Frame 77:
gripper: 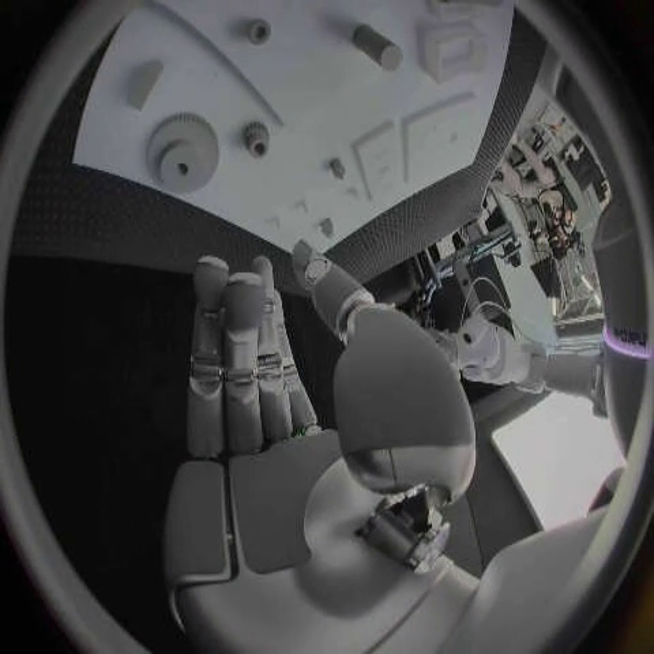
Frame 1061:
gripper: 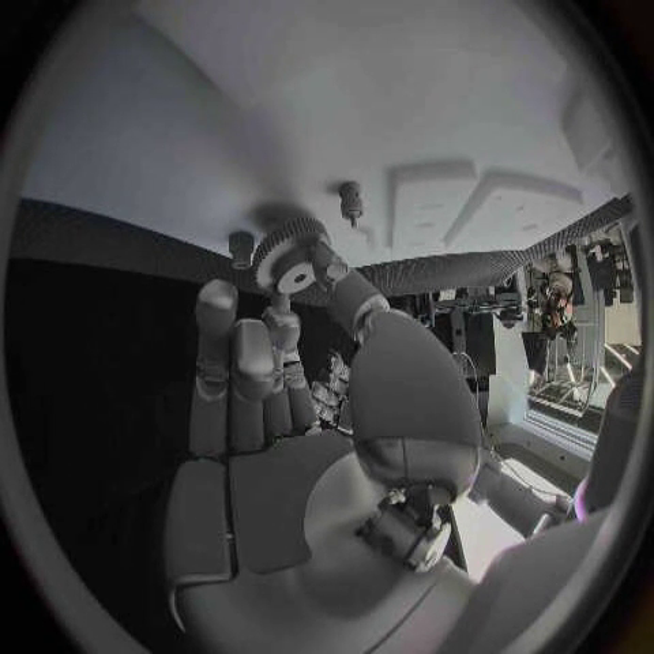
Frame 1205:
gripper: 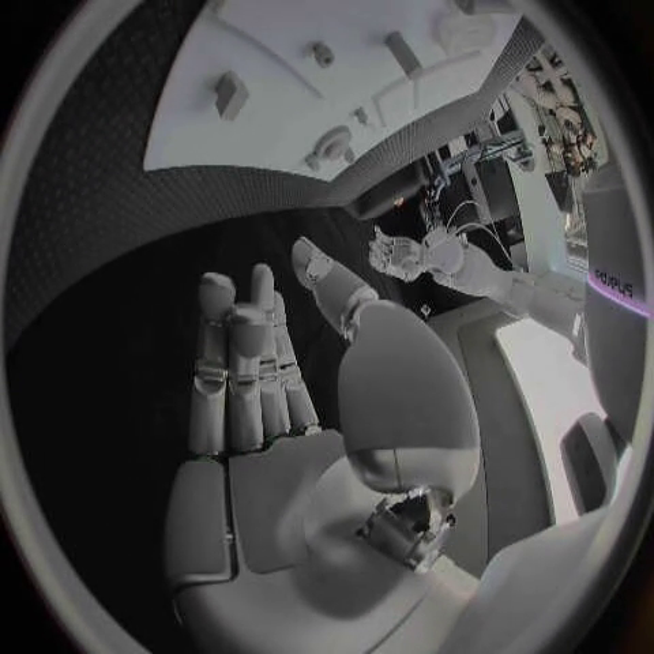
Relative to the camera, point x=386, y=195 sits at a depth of 129.0 centimetres.
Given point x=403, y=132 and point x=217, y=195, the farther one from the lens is point x=403, y=132.
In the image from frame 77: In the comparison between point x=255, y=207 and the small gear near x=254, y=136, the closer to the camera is the small gear near x=254, y=136.
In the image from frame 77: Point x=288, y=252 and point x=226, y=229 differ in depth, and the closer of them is point x=226, y=229.
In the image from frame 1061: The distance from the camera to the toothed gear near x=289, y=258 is 12.0 centimetres.
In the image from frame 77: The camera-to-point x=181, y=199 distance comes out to 13.7 centimetres.
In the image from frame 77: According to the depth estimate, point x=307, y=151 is 15.9 centimetres from the camera.
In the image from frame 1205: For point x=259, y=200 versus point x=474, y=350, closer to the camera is point x=259, y=200.
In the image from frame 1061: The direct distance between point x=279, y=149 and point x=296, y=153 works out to 0.8 centimetres.
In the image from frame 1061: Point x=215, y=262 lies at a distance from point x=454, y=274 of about 43.3 centimetres.
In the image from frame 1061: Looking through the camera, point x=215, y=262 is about 18.5 centimetres away.
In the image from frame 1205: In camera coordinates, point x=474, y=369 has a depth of 197.4 centimetres.
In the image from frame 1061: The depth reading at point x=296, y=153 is 7.3 centimetres.
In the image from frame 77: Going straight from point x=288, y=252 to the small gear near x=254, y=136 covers 21.0 centimetres.
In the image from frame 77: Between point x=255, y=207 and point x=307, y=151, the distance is 8.2 centimetres.
